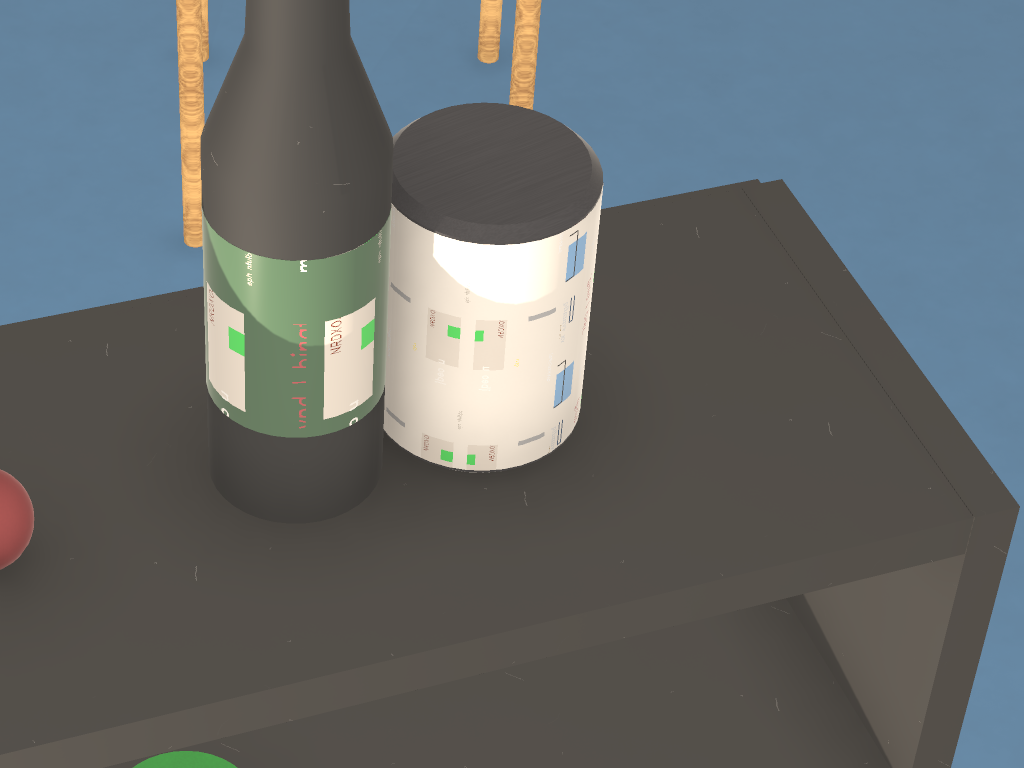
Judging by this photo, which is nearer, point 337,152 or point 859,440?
point 337,152

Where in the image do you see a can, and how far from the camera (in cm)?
[489, 285], 84.6 cm

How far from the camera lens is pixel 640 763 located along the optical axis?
1009mm

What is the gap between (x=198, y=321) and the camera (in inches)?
37.76

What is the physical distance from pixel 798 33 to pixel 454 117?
2.721 meters

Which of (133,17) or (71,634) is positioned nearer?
(71,634)

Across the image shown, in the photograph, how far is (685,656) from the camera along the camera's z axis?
3.450ft

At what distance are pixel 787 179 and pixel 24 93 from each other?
97.5 cm

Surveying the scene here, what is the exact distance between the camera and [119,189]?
320.1 cm

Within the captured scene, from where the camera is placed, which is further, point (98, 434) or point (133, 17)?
point (133, 17)

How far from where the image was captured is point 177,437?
35.93 inches

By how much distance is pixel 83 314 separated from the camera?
958 mm

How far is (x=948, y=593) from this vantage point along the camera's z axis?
93.7 centimetres

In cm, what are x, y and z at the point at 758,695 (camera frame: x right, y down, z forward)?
(9.8, 12.4, 103.8)

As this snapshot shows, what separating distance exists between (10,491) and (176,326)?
0.131m

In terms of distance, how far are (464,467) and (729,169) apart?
2438 mm

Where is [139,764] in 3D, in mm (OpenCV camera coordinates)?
(-138, 141, 970)

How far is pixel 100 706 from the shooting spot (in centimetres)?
82.0
